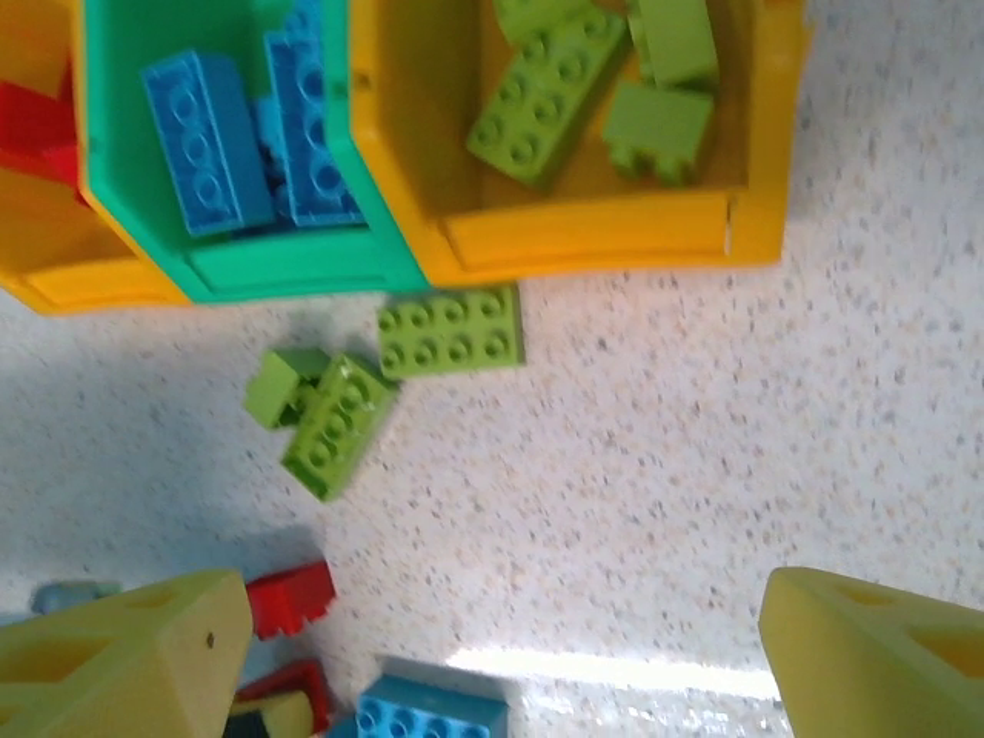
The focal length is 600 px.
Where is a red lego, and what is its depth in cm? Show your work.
Location: (288, 598)
Endpoints: (283, 572), (300, 631)
Span in the image = sqrt((300 - 283)^2 + (631 - 572)^2) = 61 px
True span ≈ 2.7 cm
Depth = focal length * true span / span in the image = 600 * 2.7 / 61 = 26.6 cm
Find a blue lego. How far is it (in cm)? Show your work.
Location: (200, 106)
Endpoints: (165, 155), (250, 130)
Span in the image = sqrt((250 - 165)^2 + (155 - 130)^2) = 89 px
True span ≈ 3.6 cm
Depth = focal length * true span / span in the image = 600 * 3.6 / 89 = 24.3 cm
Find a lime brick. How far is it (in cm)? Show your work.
Location: (525, 134)
Endpoints: (510, 64), (590, 111)
Span in the image = sqrt((590 - 510)^2 + (111 - 64)^2) = 93 px
True span ≈ 3.4 cm
Depth = focal length * true span / span in the image = 600 * 3.4 / 93 = 21.9 cm
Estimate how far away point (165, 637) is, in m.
0.07
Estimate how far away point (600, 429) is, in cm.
23.5
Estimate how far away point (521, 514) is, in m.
0.25
